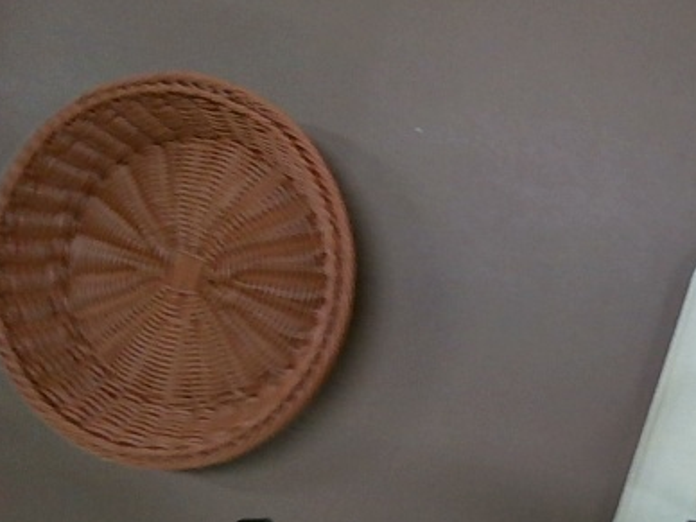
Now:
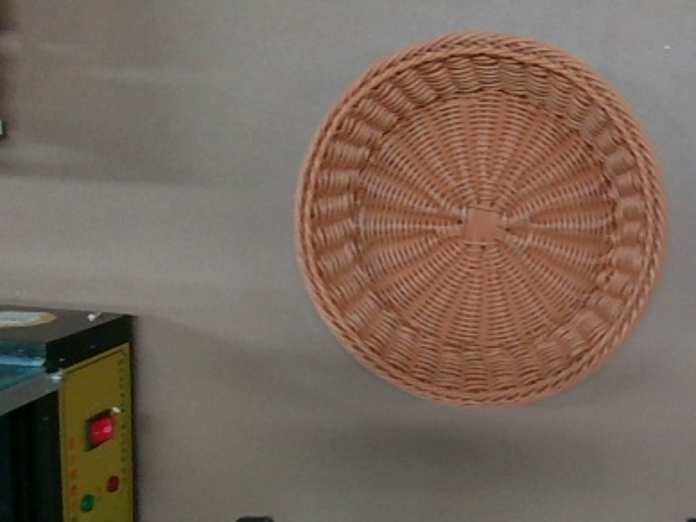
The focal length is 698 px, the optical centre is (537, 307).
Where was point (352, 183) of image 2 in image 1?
[71, 205]
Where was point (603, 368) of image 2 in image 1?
[292, 457]
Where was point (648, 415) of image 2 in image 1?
out of view
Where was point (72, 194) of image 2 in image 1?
out of view
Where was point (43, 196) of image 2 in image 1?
out of view
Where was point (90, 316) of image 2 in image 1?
out of view
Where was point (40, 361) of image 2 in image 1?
out of view
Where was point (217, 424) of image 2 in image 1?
out of view
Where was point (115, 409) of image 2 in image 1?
out of view
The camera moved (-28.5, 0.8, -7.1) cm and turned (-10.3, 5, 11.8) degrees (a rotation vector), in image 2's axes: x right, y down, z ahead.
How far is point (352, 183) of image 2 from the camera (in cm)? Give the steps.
Match in image 1: (71, 205)
Lens distortion: small
Without the rotation = (71, 205) rotated by (10.3, -5, -11.8) degrees = (-66, 178)
Parallax in x = -66 - 352 = -418 px
Pixels from centre = -66 - 537 = -603 px
Depth = (focal length × move right - pixels from centre × move ahead) / parallax = (698 × (-28.5) - (-603) × (-7.1)) / (-418) = (-19893 - 4281.3) / (-418) = -24174.3 / (-418) = 57.8 cm
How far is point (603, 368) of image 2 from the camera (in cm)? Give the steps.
Match in image 1: (292, 457)
Lens distortion: small
Without the rotation = (292, 457) rotated by (10.3, -5, -11.8) degrees = (253, 386)
Parallax in x = 253 - 603 = -350 px
Pixels from centre = 253 - 537 = -284 px
Depth = (focal length × move right - pixels from centre × move ahead) / parallax = (698 × (-28.5) - (-284) × (-7.1)) / (-350) = (-19893 - 2016.4) / (-350) = -21909.4 / (-350) = 62.6 cm
